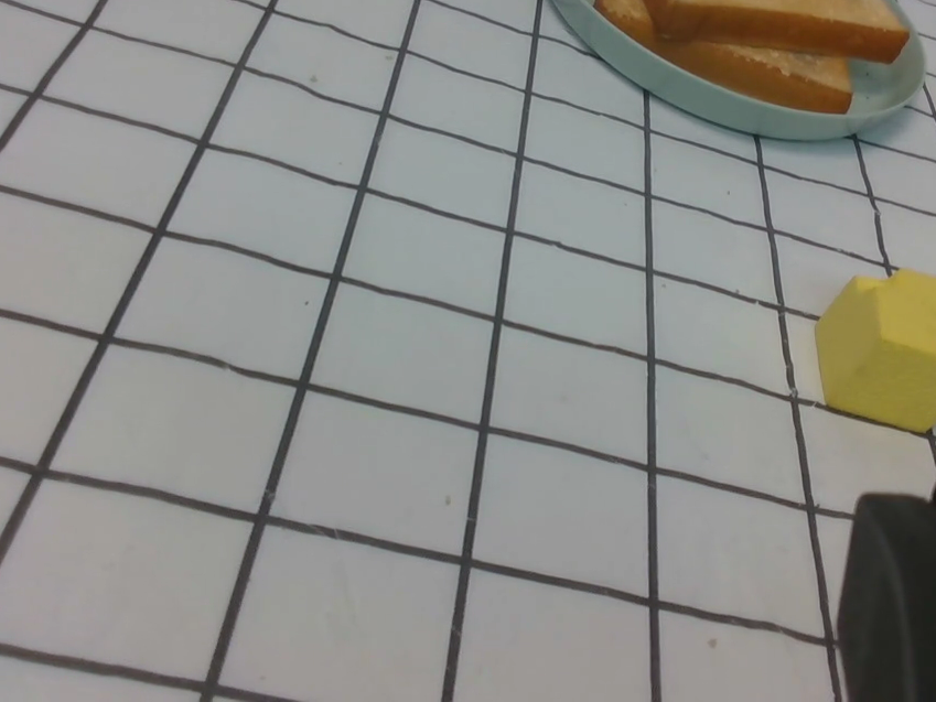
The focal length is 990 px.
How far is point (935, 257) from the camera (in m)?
0.385
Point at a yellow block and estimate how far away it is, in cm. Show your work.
Location: (899, 351)
Edge pixels: (880, 422), (923, 273)
Apparent size = √((923 − 880)² + (422 − 273)²) = 155 px
Actual size ≈ 4.8 cm
Distance from the camera = focal length × actual size / apparent size = 990 × 4.8 / 155 = 30.7 cm
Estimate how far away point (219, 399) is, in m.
0.242
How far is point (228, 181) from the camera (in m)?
0.293
